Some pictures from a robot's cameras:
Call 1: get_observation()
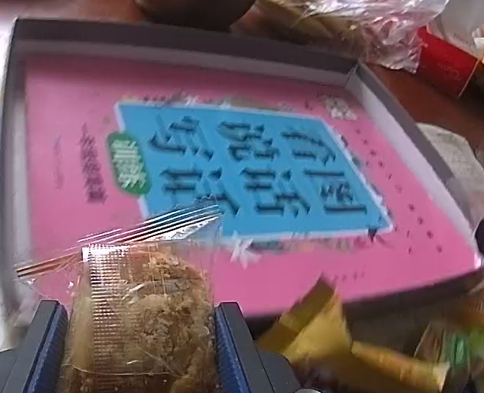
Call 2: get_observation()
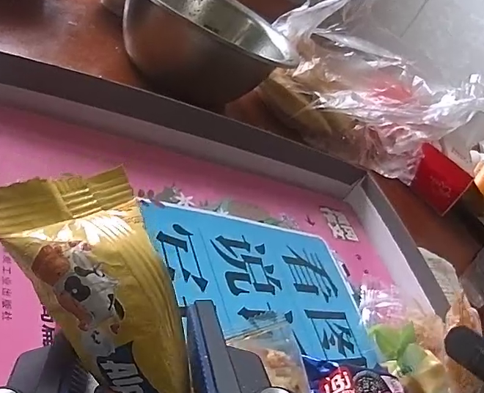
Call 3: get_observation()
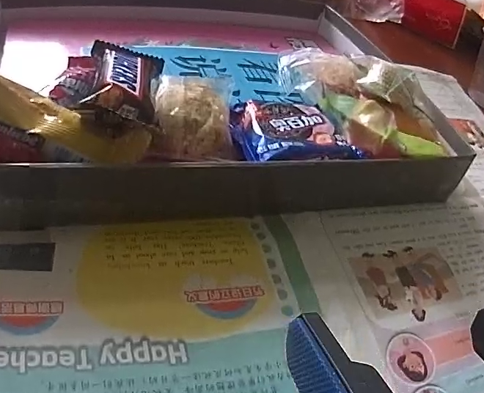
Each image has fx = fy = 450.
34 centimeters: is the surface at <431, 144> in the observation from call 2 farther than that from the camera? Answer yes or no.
Yes.
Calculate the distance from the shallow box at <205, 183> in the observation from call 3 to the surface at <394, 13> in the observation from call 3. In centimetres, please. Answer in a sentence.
The actual distance between the shallow box at <205, 183> in the observation from call 3 and the surface at <394, 13> in the observation from call 3 is close to 44.1 centimeters.
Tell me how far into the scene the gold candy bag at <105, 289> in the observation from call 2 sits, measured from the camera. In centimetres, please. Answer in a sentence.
Relative to the camera, the gold candy bag at <105, 289> in the observation from call 2 sits at a depth of 8.4 centimeters.
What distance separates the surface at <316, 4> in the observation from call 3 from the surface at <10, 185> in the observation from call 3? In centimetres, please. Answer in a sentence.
Between the surface at <316, 4> in the observation from call 3 and the surface at <10, 185> in the observation from call 3, the distance is 34.6 centimeters.
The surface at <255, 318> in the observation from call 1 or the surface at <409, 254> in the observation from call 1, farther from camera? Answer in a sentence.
Depth comparison of the surface at <255, 318> in the observation from call 1 and the surface at <409, 254> in the observation from call 1: the farther is the surface at <409, 254> in the observation from call 1.
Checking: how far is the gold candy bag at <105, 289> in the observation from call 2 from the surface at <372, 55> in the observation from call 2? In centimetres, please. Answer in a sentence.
A string stretched from the gold candy bag at <105, 289> in the observation from call 2 to the surface at <372, 55> in the observation from call 2 would measure 44.5 centimeters.
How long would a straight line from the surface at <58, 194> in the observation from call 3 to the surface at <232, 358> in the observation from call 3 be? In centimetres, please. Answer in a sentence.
A string stretched from the surface at <58, 194> in the observation from call 3 to the surface at <232, 358> in the observation from call 3 would measure 10.1 centimeters.
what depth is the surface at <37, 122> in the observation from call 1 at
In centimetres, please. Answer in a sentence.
The range from the camera to the surface at <37, 122> in the observation from call 1 is 24.0 centimeters.
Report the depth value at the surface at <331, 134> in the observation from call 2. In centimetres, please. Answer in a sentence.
The camera depth at the surface at <331, 134> in the observation from call 2 is 46.7 centimeters.
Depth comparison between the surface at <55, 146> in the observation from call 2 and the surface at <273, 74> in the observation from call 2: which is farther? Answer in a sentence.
Between the surface at <55, 146> in the observation from call 2 and the surface at <273, 74> in the observation from call 2, the one lying at greater depth is the surface at <273, 74> in the observation from call 2.
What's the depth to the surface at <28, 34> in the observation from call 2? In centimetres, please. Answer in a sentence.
The distance from the camera to the surface at <28, 34> in the observation from call 2 comes out to 31.3 centimeters.
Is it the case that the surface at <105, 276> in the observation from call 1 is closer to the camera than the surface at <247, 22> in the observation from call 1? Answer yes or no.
Yes.
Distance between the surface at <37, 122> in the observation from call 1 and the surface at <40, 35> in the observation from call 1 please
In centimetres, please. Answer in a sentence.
From the surface at <37, 122> in the observation from call 1 to the surface at <40, 35> in the observation from call 1 it is 8.2 centimeters.
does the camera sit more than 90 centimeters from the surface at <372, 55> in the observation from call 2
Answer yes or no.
No.
